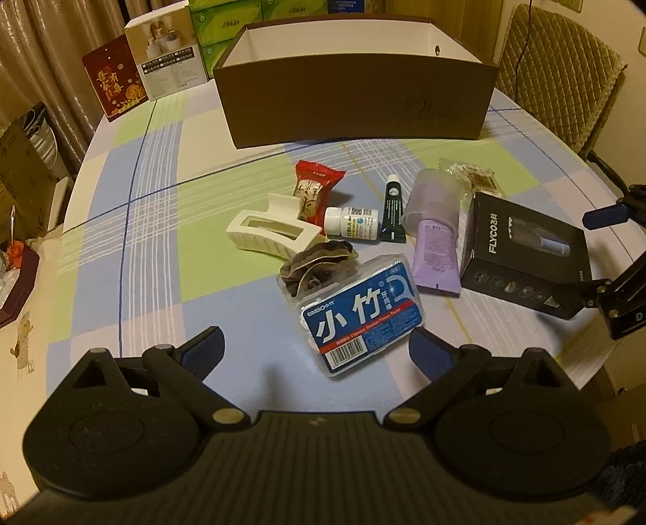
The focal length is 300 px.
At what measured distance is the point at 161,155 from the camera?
0.38 metres

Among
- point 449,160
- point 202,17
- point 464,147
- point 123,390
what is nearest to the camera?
point 123,390

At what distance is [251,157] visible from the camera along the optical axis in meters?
0.36

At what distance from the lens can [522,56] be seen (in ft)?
2.04

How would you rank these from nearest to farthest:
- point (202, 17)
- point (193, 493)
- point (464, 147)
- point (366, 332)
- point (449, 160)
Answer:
point (193, 493) → point (366, 332) → point (449, 160) → point (464, 147) → point (202, 17)

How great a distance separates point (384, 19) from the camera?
39.3 cm

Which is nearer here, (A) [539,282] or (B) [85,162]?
(A) [539,282]

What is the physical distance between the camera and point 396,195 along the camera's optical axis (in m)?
0.28

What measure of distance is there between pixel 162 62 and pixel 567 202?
27.73 inches

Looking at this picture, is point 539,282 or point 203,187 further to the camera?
point 203,187

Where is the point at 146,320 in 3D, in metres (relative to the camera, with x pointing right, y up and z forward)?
(-0.155, -0.056, 0.238)

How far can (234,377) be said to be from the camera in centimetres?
20.8

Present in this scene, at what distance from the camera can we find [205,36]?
1.398 ft

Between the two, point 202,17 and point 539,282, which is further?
point 202,17

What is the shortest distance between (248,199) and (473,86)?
299mm

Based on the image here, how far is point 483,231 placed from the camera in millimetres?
214

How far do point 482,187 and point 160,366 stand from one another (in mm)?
301

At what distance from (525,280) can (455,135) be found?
24.0 cm

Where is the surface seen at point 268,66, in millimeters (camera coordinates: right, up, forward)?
(-52, 202, 269)

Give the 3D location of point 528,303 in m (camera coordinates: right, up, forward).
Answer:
(0.182, -0.039, 0.212)

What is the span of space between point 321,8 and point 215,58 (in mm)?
234

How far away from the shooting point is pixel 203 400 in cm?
6.6
